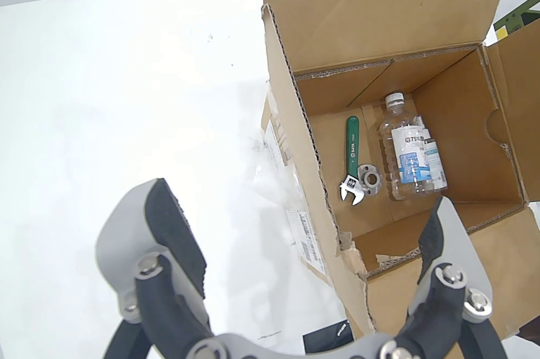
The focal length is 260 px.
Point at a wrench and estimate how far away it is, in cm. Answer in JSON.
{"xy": [351, 184], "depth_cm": 44.4}
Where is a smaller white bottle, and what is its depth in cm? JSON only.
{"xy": [438, 178], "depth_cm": 45.2}
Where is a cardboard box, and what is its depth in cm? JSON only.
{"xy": [370, 12], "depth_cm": 26.0}
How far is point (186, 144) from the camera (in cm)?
39.2
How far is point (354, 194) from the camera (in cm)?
44.9
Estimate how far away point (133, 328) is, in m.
0.076
